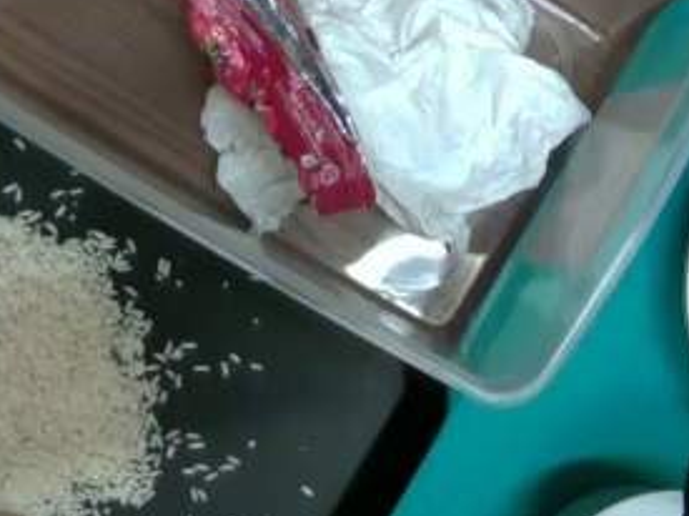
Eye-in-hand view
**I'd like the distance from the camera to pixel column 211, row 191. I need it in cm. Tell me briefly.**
Seen from the camera, pixel column 211, row 191 lies at a depth of 36.4 cm.

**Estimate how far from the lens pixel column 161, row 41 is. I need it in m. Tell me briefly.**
In this image, the depth of pixel column 161, row 41 is roughly 0.360 m.

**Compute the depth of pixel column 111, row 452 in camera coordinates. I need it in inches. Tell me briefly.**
From the viewpoint of this photo, pixel column 111, row 452 is 14.1 in away.

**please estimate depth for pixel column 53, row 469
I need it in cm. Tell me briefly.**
Along the camera's viewing axis, pixel column 53, row 469 is 35.6 cm out.

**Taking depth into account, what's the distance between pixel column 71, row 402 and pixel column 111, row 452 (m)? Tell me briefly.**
The estimated distance from pixel column 111, row 452 to pixel column 71, row 402 is 0.028 m.

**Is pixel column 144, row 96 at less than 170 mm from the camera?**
No

